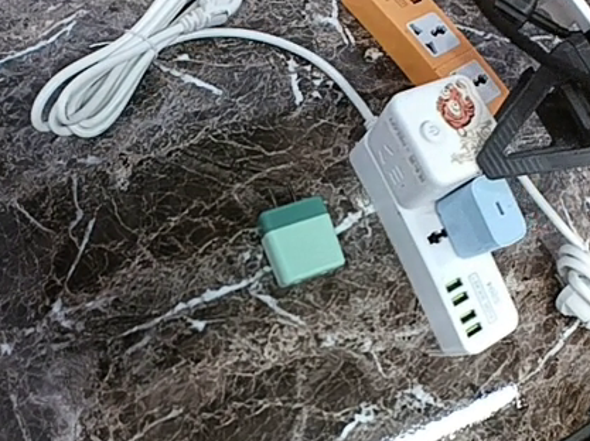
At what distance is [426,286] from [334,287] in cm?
5.9

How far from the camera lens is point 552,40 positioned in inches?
16.38

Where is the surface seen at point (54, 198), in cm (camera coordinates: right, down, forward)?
(-15.5, -1.7, 28.8)

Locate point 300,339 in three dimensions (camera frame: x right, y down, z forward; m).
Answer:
(0.004, 0.074, 0.293)

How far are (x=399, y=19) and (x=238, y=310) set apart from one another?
0.241 m

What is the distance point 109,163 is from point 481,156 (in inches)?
8.91

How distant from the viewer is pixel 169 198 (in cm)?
30.2

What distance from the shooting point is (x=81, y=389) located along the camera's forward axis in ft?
0.852

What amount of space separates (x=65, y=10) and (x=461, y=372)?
39.7 centimetres

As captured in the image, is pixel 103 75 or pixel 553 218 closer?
pixel 103 75

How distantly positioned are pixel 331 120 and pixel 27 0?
0.263 meters

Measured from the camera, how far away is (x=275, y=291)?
29.8cm

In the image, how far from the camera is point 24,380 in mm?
253

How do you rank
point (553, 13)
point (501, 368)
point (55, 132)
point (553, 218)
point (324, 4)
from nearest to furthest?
point (553, 13) < point (55, 132) < point (501, 368) < point (553, 218) < point (324, 4)

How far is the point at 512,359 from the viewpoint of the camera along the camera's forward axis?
31.7cm

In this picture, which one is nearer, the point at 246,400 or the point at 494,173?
the point at 494,173

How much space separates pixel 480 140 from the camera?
0.252 m

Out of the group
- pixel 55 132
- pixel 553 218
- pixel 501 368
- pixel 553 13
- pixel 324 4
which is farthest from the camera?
pixel 324 4

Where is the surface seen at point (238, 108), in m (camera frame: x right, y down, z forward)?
(-0.039, -0.078, 0.328)

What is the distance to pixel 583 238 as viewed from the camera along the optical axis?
1.179ft

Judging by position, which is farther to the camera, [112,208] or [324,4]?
[324,4]

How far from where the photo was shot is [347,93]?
0.345m

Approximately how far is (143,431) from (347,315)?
0.479 feet
